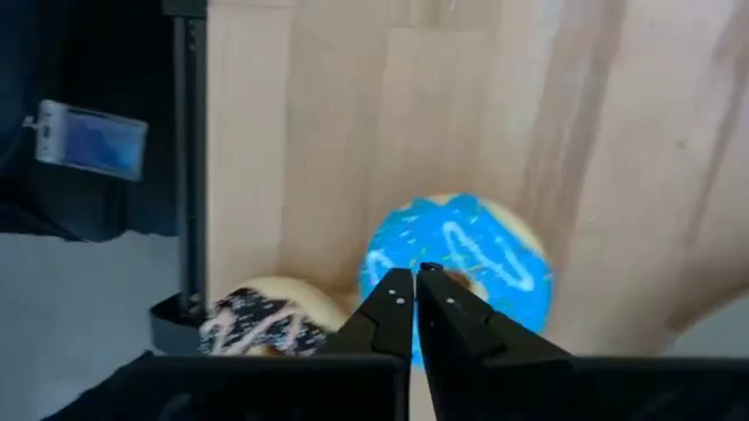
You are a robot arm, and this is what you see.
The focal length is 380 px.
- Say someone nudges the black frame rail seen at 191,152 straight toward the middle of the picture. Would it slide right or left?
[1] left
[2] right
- [2] right
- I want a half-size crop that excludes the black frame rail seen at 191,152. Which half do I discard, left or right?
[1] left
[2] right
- [1] left
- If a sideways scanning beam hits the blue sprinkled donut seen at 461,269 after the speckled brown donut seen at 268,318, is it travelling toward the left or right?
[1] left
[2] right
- [2] right
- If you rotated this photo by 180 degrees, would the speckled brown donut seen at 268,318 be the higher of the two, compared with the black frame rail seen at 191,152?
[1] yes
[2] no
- [1] yes
